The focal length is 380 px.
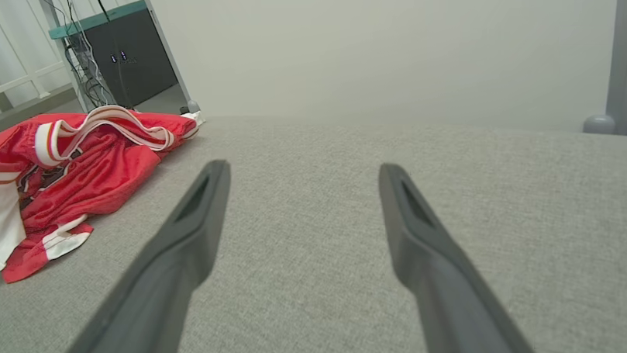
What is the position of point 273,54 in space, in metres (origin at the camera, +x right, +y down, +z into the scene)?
(-0.089, -0.269, 0.818)

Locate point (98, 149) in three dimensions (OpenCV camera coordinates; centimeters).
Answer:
(-22.9, -2.9, 39.7)

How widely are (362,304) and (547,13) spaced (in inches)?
19.83

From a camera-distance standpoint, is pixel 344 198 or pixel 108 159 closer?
pixel 344 198

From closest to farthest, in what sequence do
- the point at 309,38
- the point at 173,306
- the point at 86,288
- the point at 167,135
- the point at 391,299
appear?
the point at 173,306
the point at 391,299
the point at 86,288
the point at 167,135
the point at 309,38

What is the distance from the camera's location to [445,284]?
2.80 inches

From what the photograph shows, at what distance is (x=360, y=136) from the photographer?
40.1cm

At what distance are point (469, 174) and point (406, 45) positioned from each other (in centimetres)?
41.5

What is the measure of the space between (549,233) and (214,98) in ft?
3.082

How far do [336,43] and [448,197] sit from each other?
20.49 inches

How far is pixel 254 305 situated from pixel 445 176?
6.71 inches

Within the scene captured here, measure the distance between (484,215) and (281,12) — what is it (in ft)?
2.081

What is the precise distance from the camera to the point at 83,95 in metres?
2.031

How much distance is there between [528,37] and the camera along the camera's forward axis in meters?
0.529

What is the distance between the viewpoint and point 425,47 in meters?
0.621

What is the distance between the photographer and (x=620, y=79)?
499mm

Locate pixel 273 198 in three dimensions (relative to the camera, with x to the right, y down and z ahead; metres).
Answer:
(-0.035, 0.019, 0.324)

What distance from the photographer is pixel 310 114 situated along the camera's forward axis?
0.850 meters

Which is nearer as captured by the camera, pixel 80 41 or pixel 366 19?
pixel 366 19

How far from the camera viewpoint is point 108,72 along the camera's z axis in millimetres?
1846

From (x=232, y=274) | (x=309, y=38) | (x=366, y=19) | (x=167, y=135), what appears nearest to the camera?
(x=232, y=274)

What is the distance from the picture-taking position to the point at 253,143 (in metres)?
0.447
